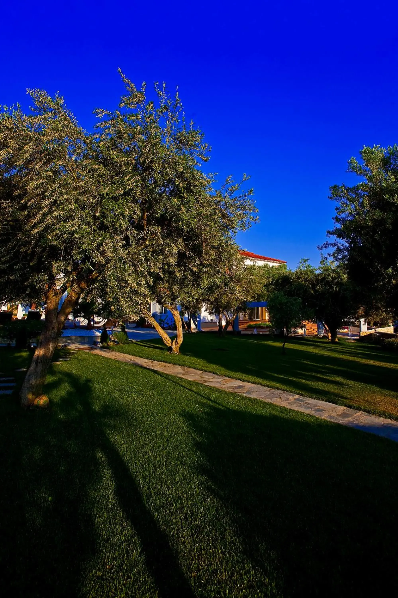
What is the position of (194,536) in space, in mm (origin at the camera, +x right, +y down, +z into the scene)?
(-43, 2078, 2793)

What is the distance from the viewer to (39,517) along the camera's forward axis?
303 cm

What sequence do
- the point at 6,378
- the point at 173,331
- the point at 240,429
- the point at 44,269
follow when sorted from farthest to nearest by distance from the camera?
the point at 173,331, the point at 6,378, the point at 44,269, the point at 240,429

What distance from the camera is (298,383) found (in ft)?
30.9

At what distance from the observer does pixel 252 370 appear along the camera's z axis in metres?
11.5

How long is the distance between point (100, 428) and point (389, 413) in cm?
567

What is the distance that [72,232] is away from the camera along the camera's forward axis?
5.29m

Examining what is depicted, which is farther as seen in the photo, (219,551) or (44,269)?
(44,269)

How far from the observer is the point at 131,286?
18.6 ft

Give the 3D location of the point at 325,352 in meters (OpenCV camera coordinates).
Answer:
(6.98, 2.97, 17.58)

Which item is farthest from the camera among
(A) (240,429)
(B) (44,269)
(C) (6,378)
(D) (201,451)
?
(C) (6,378)

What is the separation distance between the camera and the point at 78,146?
599 centimetres

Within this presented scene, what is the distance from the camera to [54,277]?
6422 mm

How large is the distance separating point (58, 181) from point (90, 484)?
4466 mm

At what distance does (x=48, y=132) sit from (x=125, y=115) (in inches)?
66.0

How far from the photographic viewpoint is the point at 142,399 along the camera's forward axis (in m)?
7.26

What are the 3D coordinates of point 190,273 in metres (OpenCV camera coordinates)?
(-0.20, -0.59, 7.46)

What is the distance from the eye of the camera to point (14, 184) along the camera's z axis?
19.4 ft

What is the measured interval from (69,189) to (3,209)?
63.1 inches

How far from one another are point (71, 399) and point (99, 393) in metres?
0.74

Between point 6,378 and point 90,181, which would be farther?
point 6,378

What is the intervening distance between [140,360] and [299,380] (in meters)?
6.61

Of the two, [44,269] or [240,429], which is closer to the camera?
[240,429]
